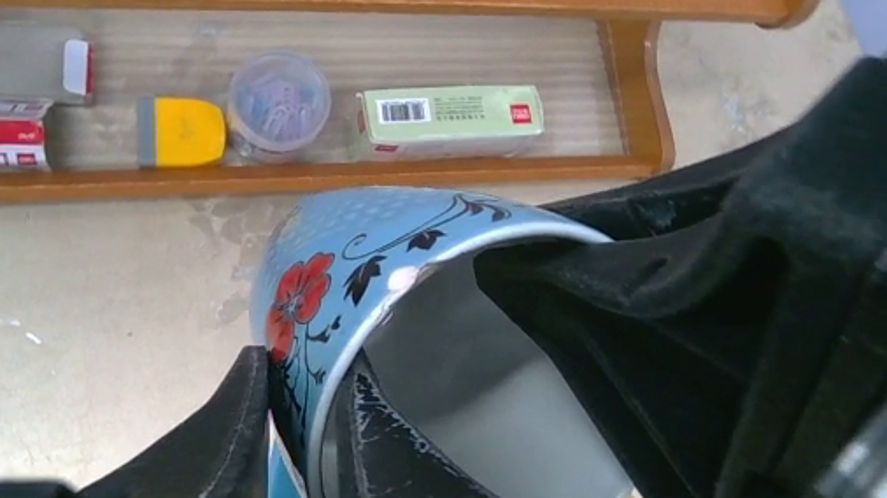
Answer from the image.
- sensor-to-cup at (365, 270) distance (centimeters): 12.4
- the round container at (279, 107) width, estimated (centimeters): 5.9
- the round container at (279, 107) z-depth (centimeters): 42.1
